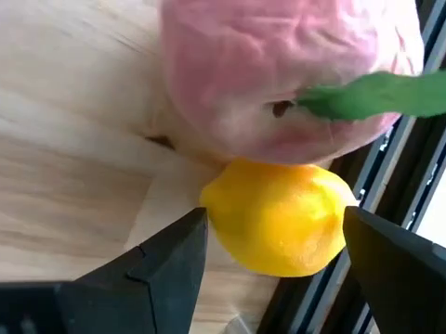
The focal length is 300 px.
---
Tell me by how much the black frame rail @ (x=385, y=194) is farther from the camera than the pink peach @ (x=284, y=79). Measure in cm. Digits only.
9.7
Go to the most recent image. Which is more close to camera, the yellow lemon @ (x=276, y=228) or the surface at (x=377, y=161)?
yellow lemon @ (x=276, y=228)
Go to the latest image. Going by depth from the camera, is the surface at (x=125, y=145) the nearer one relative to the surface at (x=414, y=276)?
No
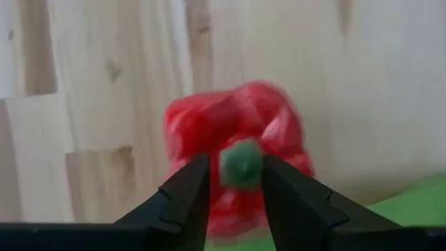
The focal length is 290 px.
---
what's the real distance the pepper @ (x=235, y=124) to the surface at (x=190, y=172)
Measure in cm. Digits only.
3.9
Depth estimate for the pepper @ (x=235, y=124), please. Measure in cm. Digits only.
11.9
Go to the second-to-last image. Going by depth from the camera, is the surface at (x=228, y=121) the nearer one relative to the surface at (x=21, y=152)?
Yes
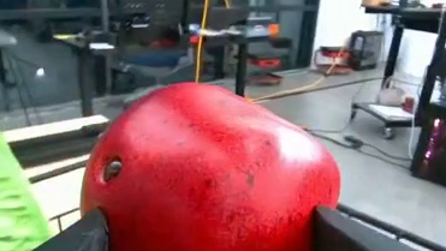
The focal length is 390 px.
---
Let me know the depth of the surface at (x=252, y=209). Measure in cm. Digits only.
9.4
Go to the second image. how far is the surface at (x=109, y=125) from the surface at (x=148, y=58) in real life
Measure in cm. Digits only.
5.3
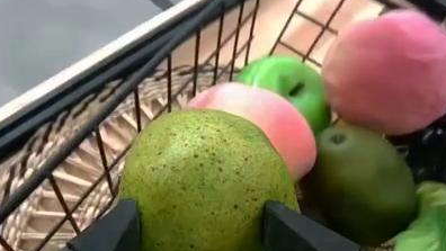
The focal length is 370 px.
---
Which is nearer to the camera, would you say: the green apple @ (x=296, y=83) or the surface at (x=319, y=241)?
surface at (x=319, y=241)
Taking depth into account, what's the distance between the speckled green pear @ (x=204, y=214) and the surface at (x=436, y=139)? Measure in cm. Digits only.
20.3
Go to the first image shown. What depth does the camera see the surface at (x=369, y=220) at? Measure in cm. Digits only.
8.7
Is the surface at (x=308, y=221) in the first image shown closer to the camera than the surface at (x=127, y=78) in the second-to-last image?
Yes
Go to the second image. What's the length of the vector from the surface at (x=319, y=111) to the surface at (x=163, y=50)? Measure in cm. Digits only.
11.7
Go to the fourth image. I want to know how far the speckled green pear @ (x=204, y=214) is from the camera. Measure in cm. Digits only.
9.8
